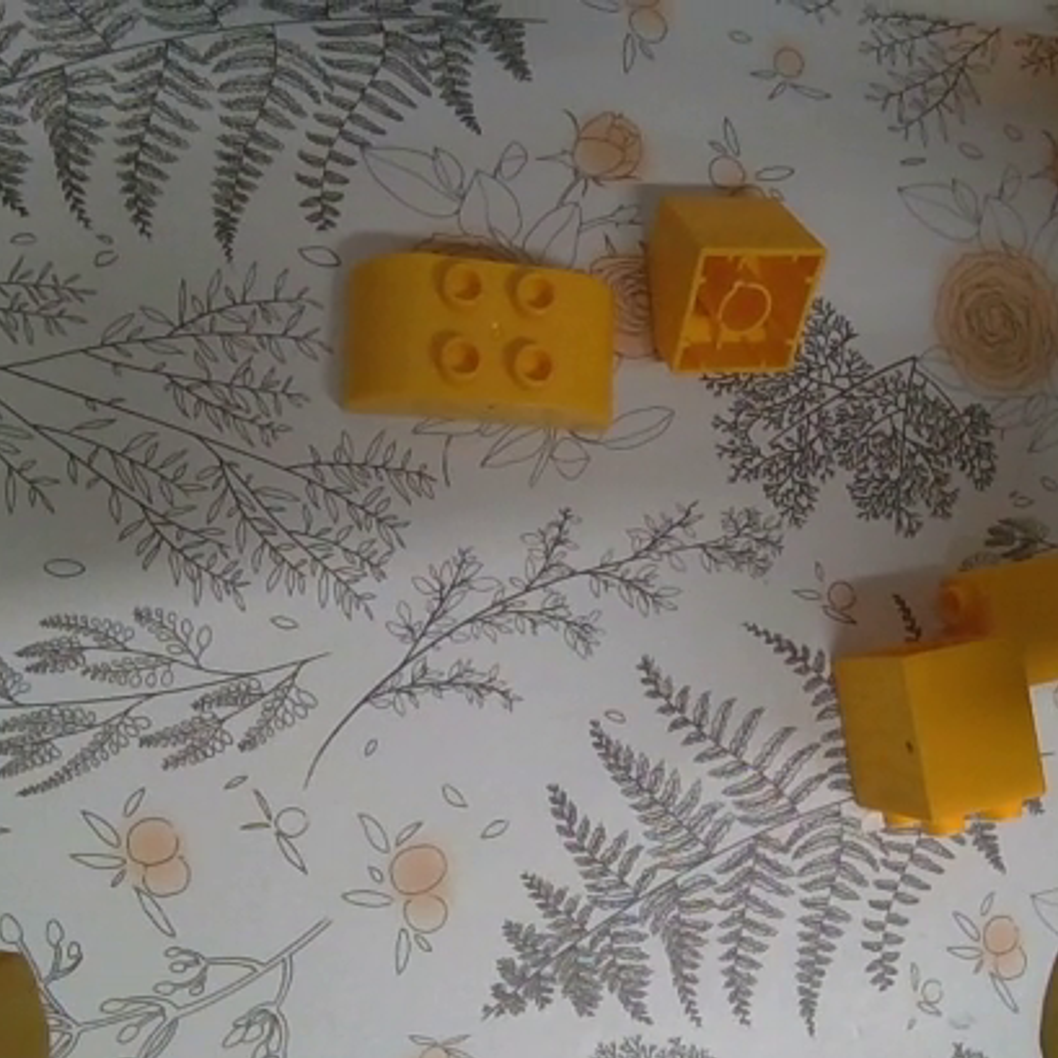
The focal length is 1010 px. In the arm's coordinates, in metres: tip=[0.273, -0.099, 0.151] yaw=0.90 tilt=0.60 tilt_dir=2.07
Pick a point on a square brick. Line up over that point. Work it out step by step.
Square brick: at (735, 275)
Where the gripper would land: (385, 834)
Offset right in the image ≈ 0.079 m
Offset up in the image ≈ 0.126 m
Image right, in the arm's axes = (cos(yaw), sin(yaw)) = (cos(0.90), sin(0.90)) = (0.622, 0.783)
Image up, in the arm's axes = (-sin(yaw), cos(yaw)) = (-0.783, 0.622)
Move = offset right × image right + offset up × image up = 0.079 × (0.622, 0.783) + 0.126 × (-0.783, 0.622) = (-0.050, 0.140) m
Goal = tip + move = (0.273, -0.099) + (-0.050, 0.140) = (0.223, 0.041) m
Length of the move = √((-0.050)² + 0.140²) = 0.149 m
Lined up to begin with (within 0.02 m)? 0.149 ≥ 0.02, so no
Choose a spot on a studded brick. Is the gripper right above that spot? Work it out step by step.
Studded brick: at (474, 329)
Where the gripper would land: (385, 834)
Offset right in the image ≈ 0.018 m
Offset up in the image ≈ 0.110 m
Image right, in the arm's axes = (cos(yaw), sin(yaw)) = (cos(0.90), sin(0.90)) = (0.622, 0.783)
Image up, in the arm's axes = (-sin(yaw), cos(yaw)) = (-0.783, 0.622)
Move = offset right × image right + offset up × image up = 0.018 × (0.622, 0.783) + 0.110 × (-0.783, 0.622) = (-0.075, 0.083) m
Goal = tip + move = (0.273, -0.099) + (-0.075, 0.083) = (0.198, -0.016) m
Length of the move = √((-0.075)² + 0.083²) = 0.112 m
Lined up (within 0.02 m)? 0.112 ≥ 0.02, so no
